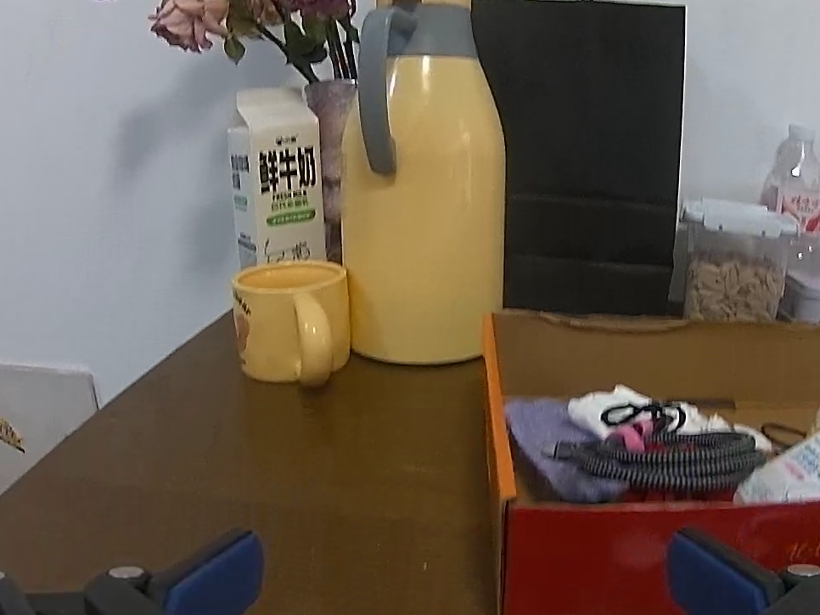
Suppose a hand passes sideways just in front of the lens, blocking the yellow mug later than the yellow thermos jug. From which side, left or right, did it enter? Right.
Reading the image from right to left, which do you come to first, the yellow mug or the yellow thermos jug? The yellow thermos jug.
